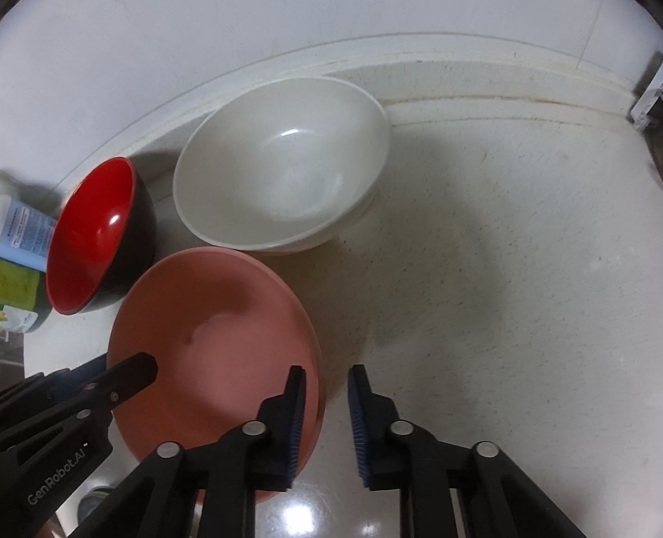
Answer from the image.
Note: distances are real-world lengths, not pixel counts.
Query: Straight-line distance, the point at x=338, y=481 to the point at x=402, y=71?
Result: Just about 28.2 centimetres.
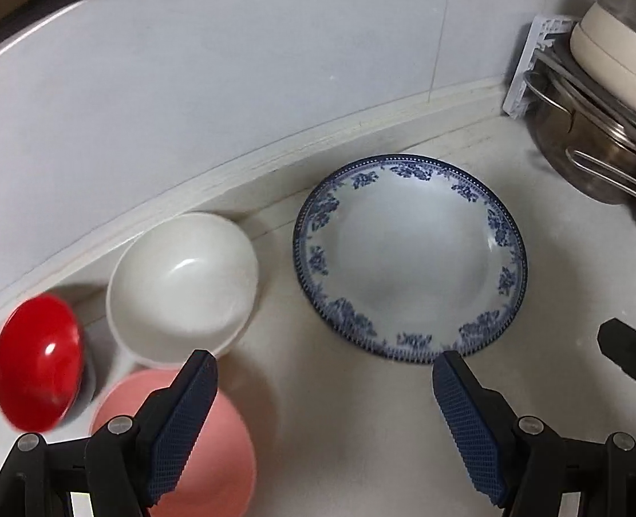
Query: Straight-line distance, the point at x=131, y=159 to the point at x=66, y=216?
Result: Just about 7.8 centimetres.
